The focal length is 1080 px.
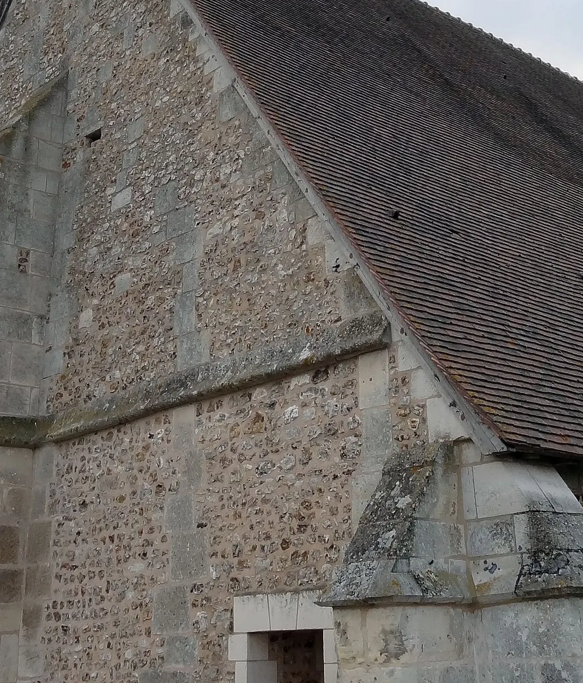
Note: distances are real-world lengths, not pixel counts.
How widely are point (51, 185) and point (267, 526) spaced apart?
431cm

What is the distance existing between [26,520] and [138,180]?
9.27 ft

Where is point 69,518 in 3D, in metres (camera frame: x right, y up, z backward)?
(-1.68, -1.34, -8.30)

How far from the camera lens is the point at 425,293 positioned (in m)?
6.18

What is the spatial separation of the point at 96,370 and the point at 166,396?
3.81ft

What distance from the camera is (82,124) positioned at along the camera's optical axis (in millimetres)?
9519

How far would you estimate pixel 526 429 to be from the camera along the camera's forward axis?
5.39 metres

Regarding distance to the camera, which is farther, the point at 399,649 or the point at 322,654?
the point at 322,654

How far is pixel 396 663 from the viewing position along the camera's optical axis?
5100mm

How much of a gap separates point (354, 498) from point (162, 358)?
2.27 metres

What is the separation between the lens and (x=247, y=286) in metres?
7.22

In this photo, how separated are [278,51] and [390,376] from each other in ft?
11.8

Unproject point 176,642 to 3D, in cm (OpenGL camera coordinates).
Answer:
(-74, -193, -711)

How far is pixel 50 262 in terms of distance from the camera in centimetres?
934

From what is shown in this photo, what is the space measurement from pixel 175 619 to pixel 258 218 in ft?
8.81

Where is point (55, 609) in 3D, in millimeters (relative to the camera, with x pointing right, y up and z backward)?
(-1751, -1984, -8197)

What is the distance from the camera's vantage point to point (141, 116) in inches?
345

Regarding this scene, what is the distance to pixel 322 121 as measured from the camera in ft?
25.2

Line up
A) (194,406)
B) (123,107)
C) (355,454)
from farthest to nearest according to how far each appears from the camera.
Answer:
(123,107) > (194,406) > (355,454)

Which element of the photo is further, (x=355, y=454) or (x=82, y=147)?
(x=82, y=147)

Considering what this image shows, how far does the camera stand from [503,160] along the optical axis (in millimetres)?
9349

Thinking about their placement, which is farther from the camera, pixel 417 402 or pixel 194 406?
pixel 194 406

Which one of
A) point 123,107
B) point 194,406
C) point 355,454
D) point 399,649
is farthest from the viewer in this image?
point 123,107
